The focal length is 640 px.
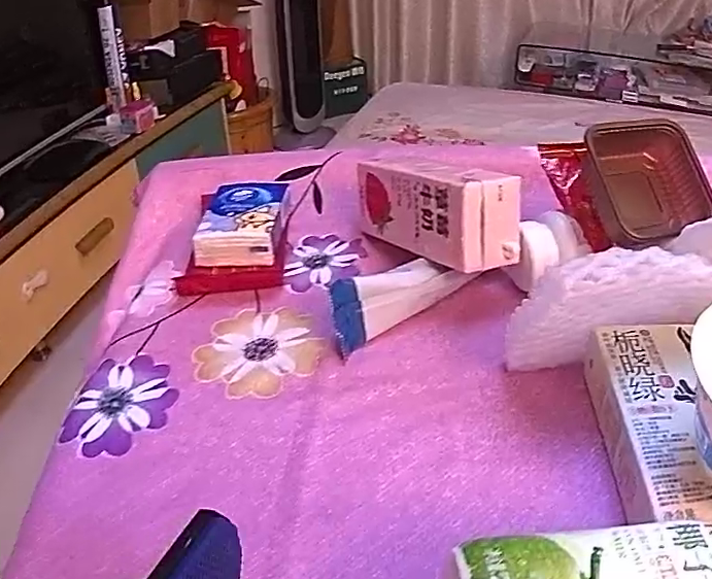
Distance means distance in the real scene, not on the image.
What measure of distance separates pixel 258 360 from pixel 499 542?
0.647 ft

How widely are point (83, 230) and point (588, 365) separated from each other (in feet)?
5.120

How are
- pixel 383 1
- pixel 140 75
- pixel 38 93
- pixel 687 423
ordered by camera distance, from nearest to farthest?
1. pixel 687 423
2. pixel 38 93
3. pixel 140 75
4. pixel 383 1

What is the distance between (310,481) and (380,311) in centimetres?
11.5

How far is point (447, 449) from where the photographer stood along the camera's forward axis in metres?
0.293

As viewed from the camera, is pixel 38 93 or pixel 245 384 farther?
pixel 38 93

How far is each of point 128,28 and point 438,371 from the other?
2.033m

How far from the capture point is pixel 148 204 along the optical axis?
543mm

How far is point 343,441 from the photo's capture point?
30.4 cm

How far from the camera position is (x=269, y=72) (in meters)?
2.501

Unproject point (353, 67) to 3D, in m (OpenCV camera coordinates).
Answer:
(-0.039, -1.006, 2.765)

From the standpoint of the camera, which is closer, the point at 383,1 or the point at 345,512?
the point at 345,512

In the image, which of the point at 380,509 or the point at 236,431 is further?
the point at 236,431

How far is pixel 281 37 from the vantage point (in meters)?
2.448

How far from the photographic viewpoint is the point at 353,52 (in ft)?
9.588

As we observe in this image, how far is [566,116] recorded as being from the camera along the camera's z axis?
7.111 feet

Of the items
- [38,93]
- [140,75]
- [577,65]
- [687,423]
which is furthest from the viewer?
[577,65]

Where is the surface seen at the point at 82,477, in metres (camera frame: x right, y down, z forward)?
(-0.147, 0.093, 0.301)

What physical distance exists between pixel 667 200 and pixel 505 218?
4.06 inches

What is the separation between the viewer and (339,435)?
1.013 ft

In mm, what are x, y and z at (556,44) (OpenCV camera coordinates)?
(866, -1136, 2636)

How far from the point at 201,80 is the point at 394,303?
6.340 feet

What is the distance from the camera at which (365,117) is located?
2.303 m
